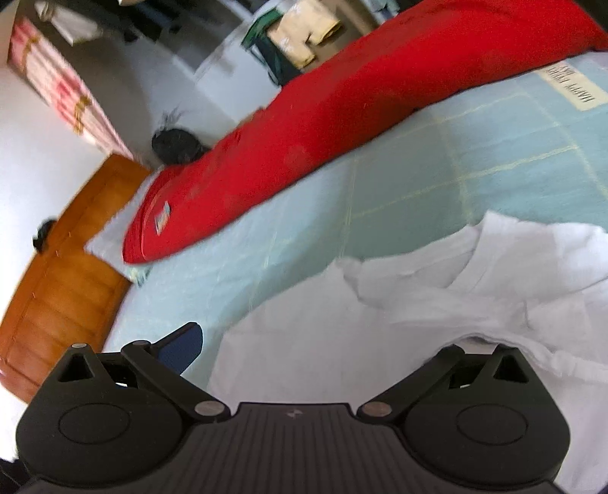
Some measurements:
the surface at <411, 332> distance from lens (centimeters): 20
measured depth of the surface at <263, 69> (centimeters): 185
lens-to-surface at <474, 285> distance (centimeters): 18
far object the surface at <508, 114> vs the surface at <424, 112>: surface at <424, 112>
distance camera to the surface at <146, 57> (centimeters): 170
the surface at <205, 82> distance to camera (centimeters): 203
